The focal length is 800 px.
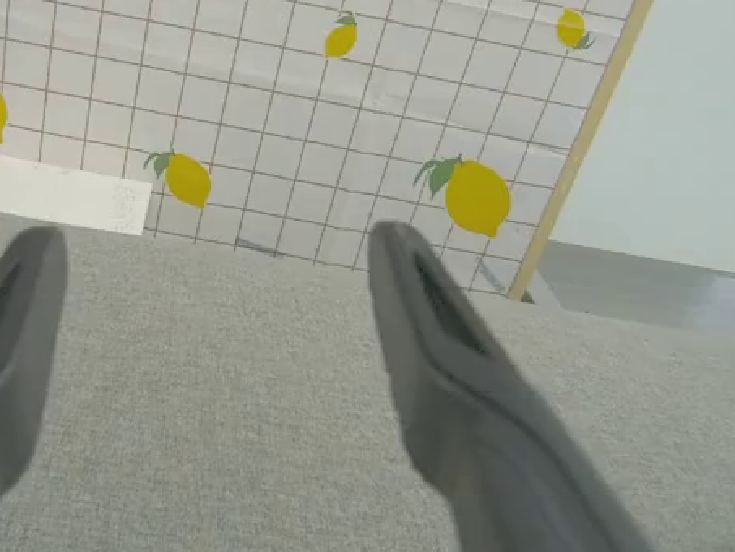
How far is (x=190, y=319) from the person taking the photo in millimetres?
350

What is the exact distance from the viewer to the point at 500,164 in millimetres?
965

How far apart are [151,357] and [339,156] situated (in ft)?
2.091

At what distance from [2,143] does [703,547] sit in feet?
2.600

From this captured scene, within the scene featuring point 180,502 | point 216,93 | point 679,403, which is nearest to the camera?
point 180,502

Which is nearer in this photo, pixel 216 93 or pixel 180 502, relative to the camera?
pixel 180 502

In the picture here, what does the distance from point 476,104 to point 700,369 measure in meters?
0.531

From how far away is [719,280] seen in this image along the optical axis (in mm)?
1377

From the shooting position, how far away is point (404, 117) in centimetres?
91.6

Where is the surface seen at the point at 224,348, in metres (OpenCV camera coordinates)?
(-0.060, 0.030, 0.338)

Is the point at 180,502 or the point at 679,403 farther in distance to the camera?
the point at 679,403

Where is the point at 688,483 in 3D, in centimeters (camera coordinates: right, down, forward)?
(12.3, 8.0, 35.6)

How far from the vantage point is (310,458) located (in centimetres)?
29.7

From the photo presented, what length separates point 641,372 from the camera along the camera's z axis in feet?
1.390

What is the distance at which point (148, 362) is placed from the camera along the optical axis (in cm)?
31.6

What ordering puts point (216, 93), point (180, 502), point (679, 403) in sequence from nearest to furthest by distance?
1. point (180, 502)
2. point (679, 403)
3. point (216, 93)

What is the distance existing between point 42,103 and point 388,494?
2.319 ft

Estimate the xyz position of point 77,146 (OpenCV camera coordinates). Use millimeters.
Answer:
(-332, -149, 871)

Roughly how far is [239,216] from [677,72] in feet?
2.052

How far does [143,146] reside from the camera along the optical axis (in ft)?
2.903

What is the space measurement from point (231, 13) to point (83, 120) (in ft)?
0.687

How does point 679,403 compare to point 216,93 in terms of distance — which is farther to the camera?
point 216,93

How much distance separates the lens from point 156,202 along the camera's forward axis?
0.926m
